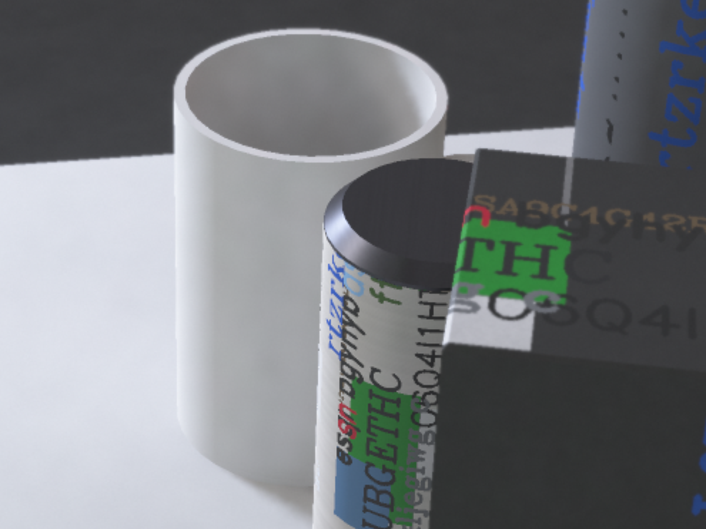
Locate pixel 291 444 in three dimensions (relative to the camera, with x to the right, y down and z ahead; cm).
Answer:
(-1.7, 5.1, 60.5)

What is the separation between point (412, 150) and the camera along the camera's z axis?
22.27 inches

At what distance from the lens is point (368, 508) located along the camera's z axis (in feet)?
1.668

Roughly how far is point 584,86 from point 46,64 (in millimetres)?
1569

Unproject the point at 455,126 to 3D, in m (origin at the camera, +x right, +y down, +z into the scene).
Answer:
(0.100, -0.135, 2.091)

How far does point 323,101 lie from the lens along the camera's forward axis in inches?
24.62

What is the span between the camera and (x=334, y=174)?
21.91 inches

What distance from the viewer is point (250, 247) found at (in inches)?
22.52

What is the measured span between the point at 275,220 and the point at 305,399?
59 millimetres

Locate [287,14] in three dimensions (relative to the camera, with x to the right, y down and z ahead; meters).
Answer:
(-0.070, -0.265, 2.275)

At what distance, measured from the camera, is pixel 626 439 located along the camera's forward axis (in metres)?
0.321

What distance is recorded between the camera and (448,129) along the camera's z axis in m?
2.085

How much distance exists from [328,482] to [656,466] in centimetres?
20.2

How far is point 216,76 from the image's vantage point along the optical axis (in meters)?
0.606

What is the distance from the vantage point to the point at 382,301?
47.5cm
